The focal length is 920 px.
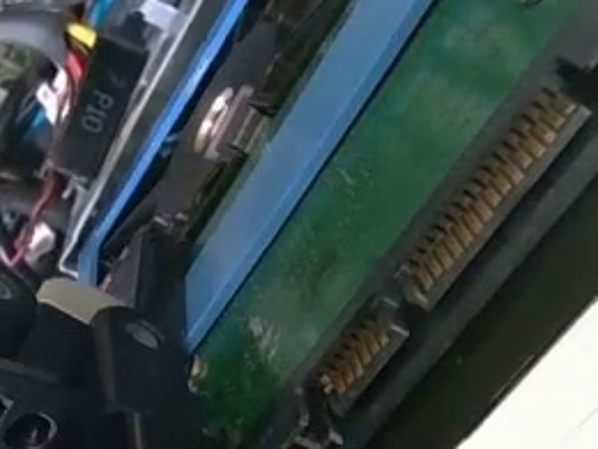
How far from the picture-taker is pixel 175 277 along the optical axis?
0.475ft

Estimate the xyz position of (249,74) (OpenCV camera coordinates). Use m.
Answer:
(-0.009, -0.026, 0.167)

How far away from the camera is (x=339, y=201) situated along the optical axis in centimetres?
11.9

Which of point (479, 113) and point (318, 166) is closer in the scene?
point (479, 113)

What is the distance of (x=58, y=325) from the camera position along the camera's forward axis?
114mm

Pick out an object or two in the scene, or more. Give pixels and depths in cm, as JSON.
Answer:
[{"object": "green circuit board", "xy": [422, 194], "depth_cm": 10.4}]

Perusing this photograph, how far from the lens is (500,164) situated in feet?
0.324

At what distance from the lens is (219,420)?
118mm

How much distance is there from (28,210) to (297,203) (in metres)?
0.179

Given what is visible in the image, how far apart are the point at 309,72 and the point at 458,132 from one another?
4.3 centimetres

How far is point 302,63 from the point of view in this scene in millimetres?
151

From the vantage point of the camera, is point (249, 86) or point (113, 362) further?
point (249, 86)

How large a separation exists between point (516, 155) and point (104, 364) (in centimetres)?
5.1

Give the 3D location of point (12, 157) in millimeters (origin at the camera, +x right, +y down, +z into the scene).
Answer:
(-92, -22, 290)

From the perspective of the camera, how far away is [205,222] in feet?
0.503

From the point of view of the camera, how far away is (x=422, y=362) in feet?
0.340

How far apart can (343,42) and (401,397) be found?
5.3 centimetres

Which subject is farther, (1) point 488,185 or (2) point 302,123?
(2) point 302,123
